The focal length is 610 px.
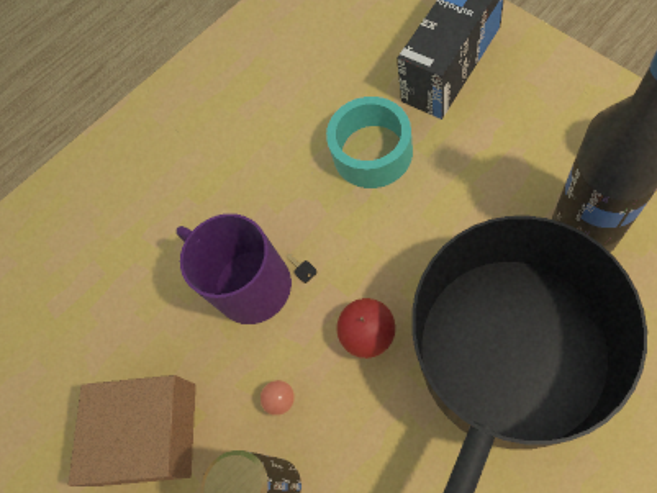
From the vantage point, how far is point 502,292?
2.113 ft

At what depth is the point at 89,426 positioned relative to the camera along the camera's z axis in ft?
2.013

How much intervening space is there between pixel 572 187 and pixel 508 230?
7.2 centimetres

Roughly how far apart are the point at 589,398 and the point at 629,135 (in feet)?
0.906

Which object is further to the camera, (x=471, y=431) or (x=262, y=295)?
(x=262, y=295)

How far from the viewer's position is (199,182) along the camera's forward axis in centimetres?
76.1

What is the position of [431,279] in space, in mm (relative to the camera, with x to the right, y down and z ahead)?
(99, 31, 583)

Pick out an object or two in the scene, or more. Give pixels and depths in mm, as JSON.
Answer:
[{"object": "box", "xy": [451, 40], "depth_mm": 672}, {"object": "ball", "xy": [277, 397], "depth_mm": 617}]

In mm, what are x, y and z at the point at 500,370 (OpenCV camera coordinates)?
(175, 126, 616)

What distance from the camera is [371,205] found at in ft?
2.334

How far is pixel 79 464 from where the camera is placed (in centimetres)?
60.2

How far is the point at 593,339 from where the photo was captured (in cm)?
61.0

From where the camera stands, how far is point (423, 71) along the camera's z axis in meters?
0.668

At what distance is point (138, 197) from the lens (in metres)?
0.768

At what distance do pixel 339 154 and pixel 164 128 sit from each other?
0.253 metres

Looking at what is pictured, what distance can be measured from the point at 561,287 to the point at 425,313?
0.494 feet
